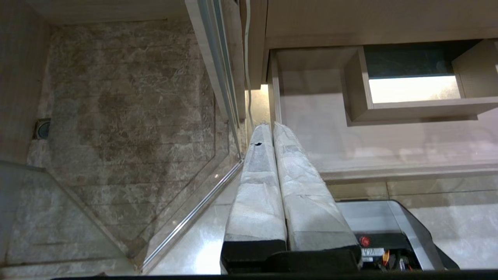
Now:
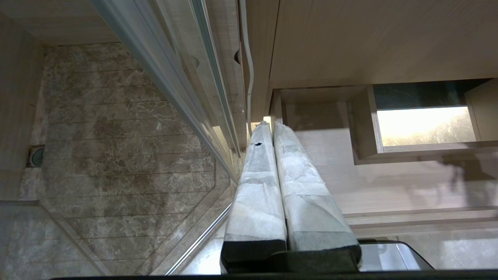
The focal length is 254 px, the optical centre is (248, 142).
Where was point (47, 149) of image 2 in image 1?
[53, 122]
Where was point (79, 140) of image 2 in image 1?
[83, 113]
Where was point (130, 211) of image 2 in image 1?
[133, 179]
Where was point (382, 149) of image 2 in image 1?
[372, 106]
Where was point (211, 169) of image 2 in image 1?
[211, 140]
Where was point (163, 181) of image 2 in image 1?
[165, 151]
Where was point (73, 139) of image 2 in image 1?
[78, 112]
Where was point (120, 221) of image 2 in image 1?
[123, 188]
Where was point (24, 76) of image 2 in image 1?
[31, 51]
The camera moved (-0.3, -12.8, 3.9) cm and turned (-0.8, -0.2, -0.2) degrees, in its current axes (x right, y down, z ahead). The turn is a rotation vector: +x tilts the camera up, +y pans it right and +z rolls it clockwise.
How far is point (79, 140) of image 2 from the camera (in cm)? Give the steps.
Match in image 1: (83, 113)
Lens distortion: small
Without the rotation = (83, 113) rotated by (0.8, 0.2, 0.2) degrees = (84, 109)
Parallax in y = 109 − 140 = -31 px
Pixels from centre = 109 − 142 = -33 px
Depth = (focal length × move down − pixels from centre × move ahead) / parallax = (254 × (-12.8) − (-33) × 3.9) / (-31) = (-3251.2 − (-128.7)) / (-31) = -3122.5 / (-31) = 100.7 cm
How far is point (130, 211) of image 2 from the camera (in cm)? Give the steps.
Match in image 1: (133, 179)
Lens distortion: small
Without the rotation = (133, 179) rotated by (0.8, 0.2, 0.2) degrees = (134, 175)
Parallax in y = 175 − 211 = -36 px
Pixels from centre = 175 − 142 = 33 px
Depth = (focal length × move down − pixels from centre × move ahead) / parallax = (254 × (-12.8) − 33 × 3.9) / (-36) = (-3251.2 − 128.7) / (-36) = -3379.9 / (-36) = 93.9 cm
